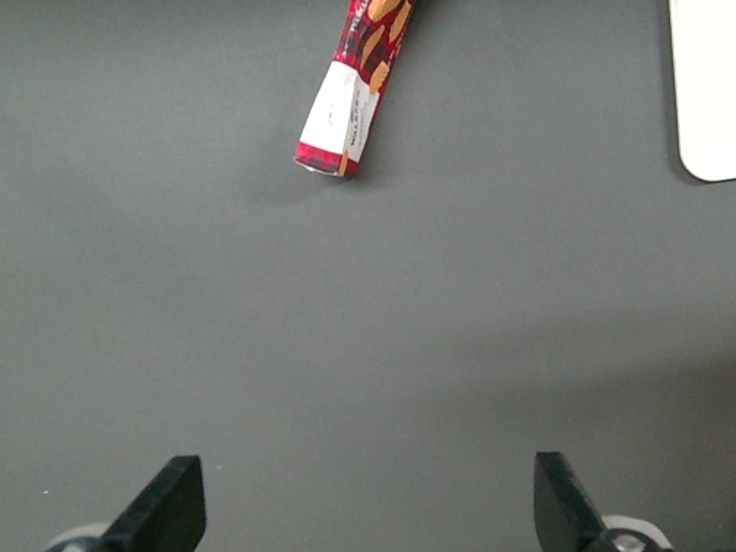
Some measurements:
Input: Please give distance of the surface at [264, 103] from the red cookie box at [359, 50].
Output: 14.8 cm
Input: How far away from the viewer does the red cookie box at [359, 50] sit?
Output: 48.9 cm
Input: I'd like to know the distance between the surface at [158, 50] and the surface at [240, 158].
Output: 13.7 cm
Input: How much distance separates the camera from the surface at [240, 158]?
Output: 60.8 cm
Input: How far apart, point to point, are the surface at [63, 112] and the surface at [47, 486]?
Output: 42.8 cm
